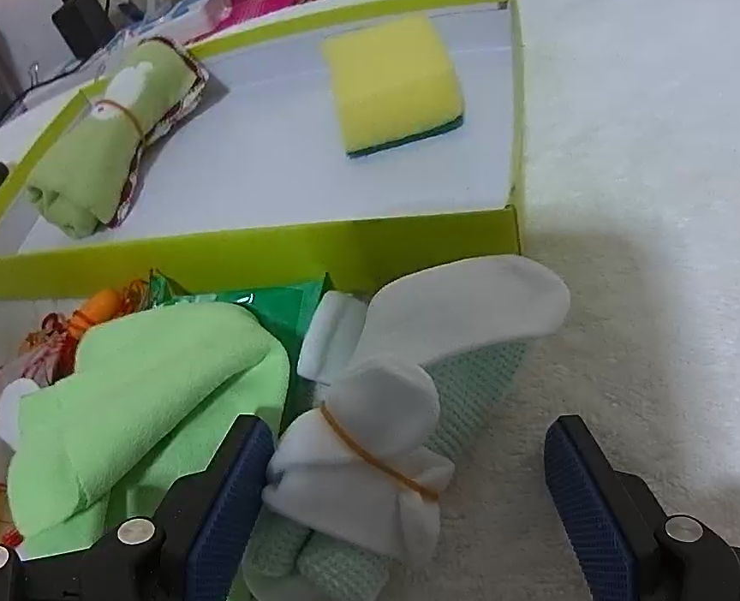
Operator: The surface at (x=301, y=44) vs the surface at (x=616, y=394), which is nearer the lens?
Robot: The surface at (x=616, y=394).
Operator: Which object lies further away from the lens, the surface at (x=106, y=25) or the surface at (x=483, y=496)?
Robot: The surface at (x=106, y=25).
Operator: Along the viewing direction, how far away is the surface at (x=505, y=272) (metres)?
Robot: 0.117 meters.
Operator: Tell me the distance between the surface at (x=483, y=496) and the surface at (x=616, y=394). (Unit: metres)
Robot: 0.042 meters.
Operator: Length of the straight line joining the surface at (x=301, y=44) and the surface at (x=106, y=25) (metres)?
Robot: 0.362 meters.
